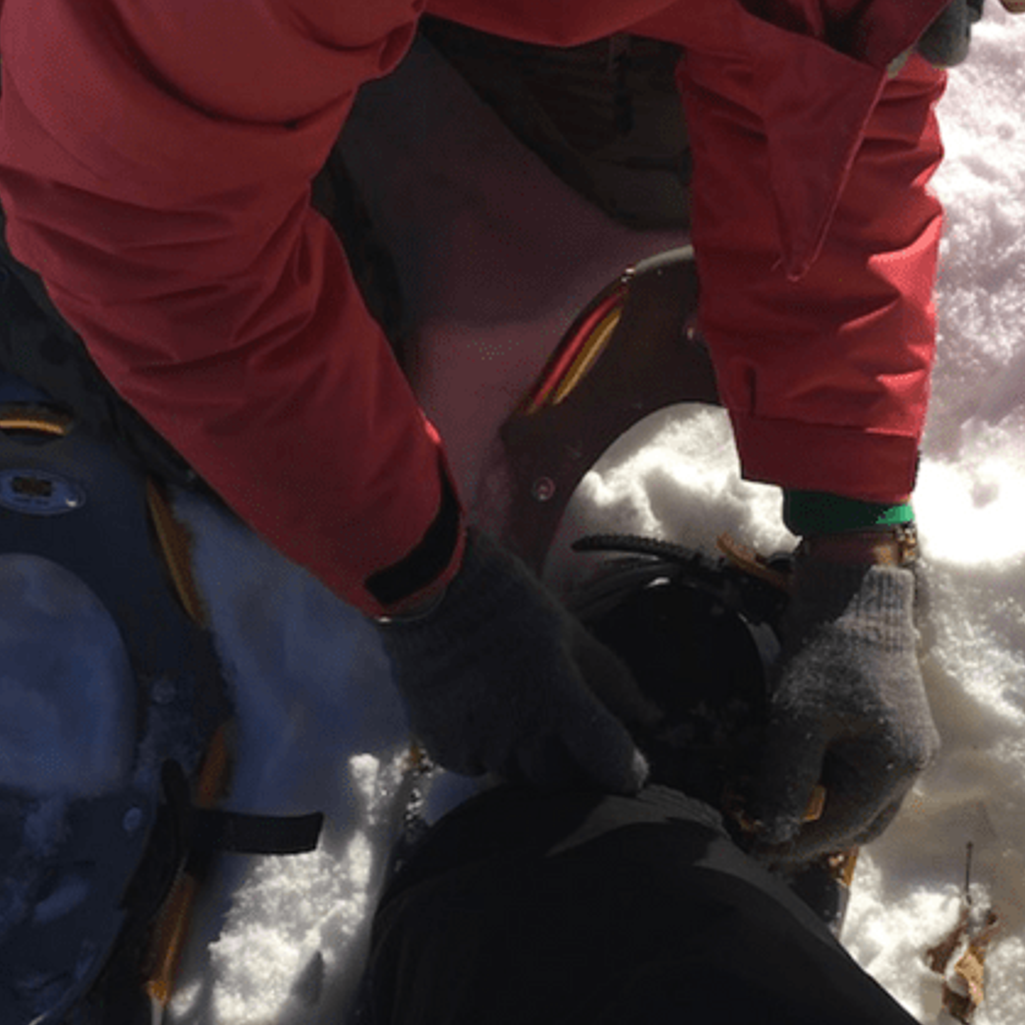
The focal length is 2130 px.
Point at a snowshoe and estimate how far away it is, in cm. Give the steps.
Pixel: (654, 576)
Opposite edges: (580, 316), (835, 928)
Size in the image = sqrt((835 - 580)^2 + (928 - 316)^2) = 663 px
Actual size ≈ 37.1 cm
Depth = focal length * actual size / size in the image = 2130 * 37.1 / 663 = 119.2 cm
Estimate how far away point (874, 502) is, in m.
1.130
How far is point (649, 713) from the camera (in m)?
1.130
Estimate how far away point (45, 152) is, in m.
0.870
